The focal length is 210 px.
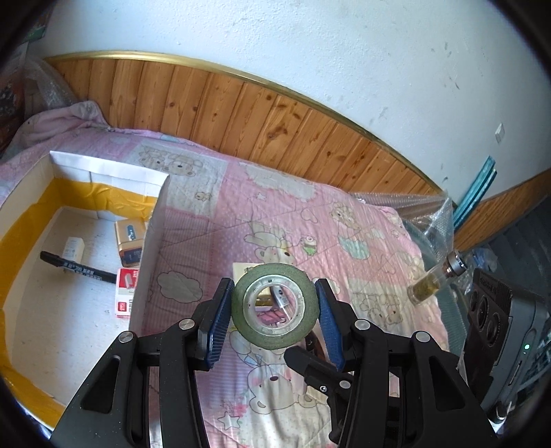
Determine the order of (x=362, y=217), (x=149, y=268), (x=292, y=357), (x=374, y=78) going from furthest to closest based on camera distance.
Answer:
1. (x=362, y=217)
2. (x=374, y=78)
3. (x=149, y=268)
4. (x=292, y=357)

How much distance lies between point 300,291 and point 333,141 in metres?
0.57

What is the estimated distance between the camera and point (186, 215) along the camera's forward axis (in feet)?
1.20

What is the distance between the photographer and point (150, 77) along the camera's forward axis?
1.205 ft

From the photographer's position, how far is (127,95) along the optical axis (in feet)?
1.26

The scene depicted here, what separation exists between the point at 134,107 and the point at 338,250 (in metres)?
0.66

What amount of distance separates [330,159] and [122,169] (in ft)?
1.84

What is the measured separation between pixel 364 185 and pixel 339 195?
0.13m

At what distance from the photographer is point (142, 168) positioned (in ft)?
0.75

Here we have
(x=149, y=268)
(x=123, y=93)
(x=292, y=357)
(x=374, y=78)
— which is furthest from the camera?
(x=374, y=78)

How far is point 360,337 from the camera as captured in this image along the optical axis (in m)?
0.07

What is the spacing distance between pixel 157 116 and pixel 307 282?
576 millimetres

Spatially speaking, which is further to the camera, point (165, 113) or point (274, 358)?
point (165, 113)

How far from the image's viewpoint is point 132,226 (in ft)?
0.82

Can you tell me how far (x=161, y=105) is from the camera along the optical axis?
1.425 ft

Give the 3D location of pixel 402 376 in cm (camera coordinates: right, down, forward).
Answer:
(5.2, 5.9, 5.7)

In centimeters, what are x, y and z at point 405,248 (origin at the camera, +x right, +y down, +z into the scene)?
(47.1, 7.2, 64.9)

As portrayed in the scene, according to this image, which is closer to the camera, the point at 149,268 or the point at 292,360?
the point at 292,360

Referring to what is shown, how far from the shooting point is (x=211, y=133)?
0.52 m

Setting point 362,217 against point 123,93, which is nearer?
point 123,93

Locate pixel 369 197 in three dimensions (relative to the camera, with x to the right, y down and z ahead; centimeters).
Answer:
(36.4, -11.7, 73.9)

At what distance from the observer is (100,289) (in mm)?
212

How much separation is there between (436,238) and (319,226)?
747 mm
